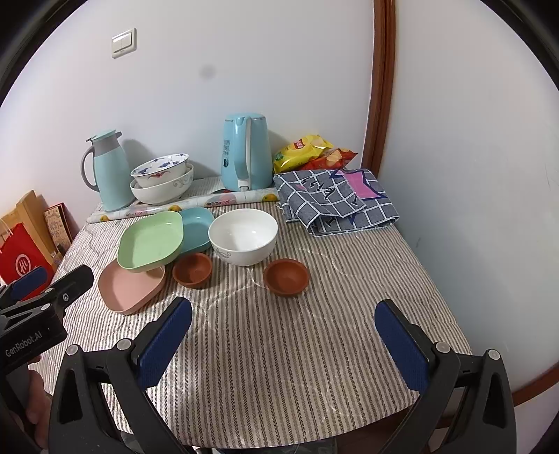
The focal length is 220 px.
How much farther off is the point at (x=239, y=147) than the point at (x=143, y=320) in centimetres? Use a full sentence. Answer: The additional distance from the camera to the point at (x=239, y=147), beyond the point at (x=143, y=320), is 15.4 cm.
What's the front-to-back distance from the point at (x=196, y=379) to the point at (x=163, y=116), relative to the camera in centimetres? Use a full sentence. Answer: The camera's distance to the point at (x=163, y=116) is greater than its distance to the point at (x=196, y=379) by 28.0 cm.
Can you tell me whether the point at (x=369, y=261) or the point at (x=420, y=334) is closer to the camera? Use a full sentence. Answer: Of the point at (x=420, y=334) and the point at (x=369, y=261), the one nearer the lens is the point at (x=420, y=334).
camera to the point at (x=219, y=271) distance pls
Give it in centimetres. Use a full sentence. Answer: The image puts the point at (x=219, y=271) at a depth of 37.0 cm.
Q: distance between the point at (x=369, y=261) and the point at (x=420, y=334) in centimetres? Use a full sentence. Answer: The vector from the point at (x=369, y=261) to the point at (x=420, y=334) has a length of 34.4 cm.
